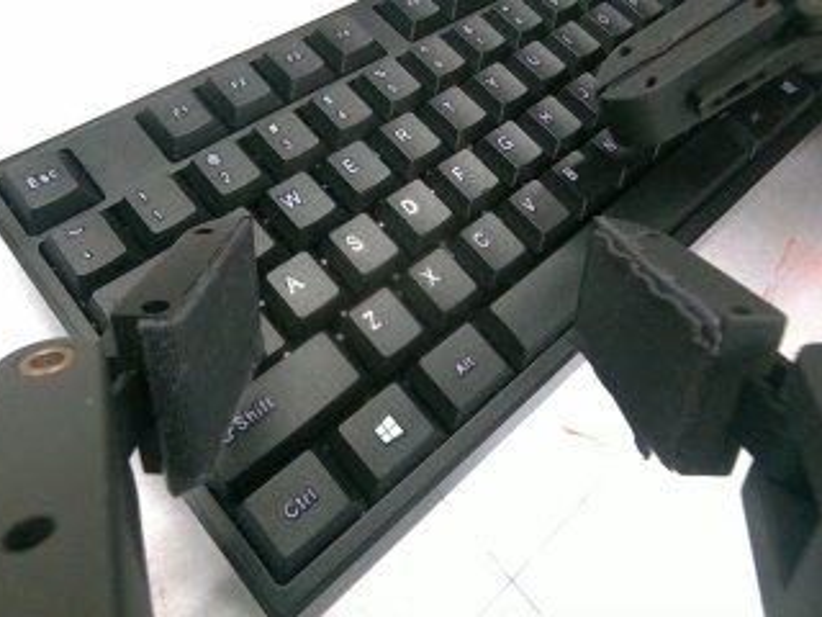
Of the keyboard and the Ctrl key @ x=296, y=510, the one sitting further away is the keyboard.
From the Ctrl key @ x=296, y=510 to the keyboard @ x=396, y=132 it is 4 inches.
